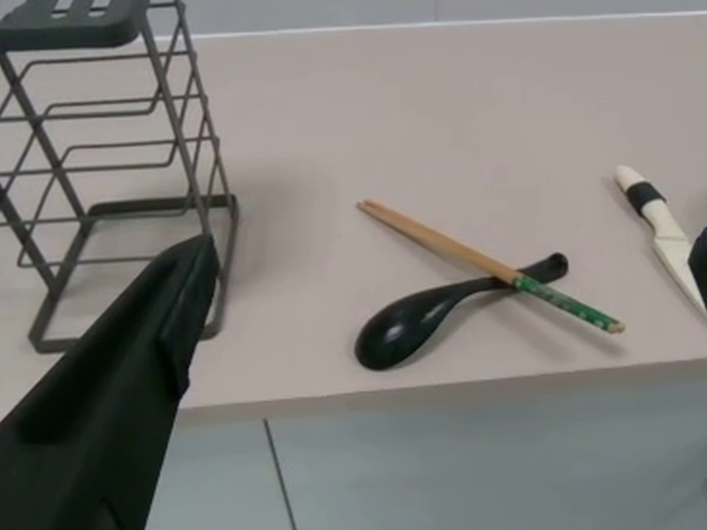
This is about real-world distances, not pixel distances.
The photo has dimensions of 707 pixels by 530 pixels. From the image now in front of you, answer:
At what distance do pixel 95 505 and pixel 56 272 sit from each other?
42.5cm

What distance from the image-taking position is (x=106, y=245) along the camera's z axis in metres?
0.49

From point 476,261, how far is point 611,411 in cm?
13.5

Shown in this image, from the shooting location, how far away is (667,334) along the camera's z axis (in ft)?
1.23

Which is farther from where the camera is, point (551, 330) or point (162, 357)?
point (551, 330)

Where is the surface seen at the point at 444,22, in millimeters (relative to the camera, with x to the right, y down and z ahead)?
(118, -314, 824)

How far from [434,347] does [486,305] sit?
0.166ft

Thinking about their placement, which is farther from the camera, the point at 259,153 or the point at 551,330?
the point at 259,153

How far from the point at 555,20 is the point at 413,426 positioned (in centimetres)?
63.9

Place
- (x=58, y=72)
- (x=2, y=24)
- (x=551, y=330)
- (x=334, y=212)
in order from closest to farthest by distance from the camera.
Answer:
(x=2, y=24) → (x=551, y=330) → (x=334, y=212) → (x=58, y=72)

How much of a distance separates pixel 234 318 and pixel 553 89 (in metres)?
0.44

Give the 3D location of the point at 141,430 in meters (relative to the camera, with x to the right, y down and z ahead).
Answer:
(-0.031, 0.024, 0.094)

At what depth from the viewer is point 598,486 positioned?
466mm

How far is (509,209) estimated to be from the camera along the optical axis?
1.609 ft

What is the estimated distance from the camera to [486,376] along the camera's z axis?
1.183 feet

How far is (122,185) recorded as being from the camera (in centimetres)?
55.1

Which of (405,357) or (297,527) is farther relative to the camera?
(297,527)

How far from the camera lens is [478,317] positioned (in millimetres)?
399

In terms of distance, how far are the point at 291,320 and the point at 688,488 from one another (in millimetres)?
348

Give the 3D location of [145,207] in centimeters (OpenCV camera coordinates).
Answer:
(-16.3, -4.5, 51.9)

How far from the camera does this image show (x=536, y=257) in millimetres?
443

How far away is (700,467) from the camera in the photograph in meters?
0.46

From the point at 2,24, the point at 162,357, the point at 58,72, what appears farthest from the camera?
the point at 58,72
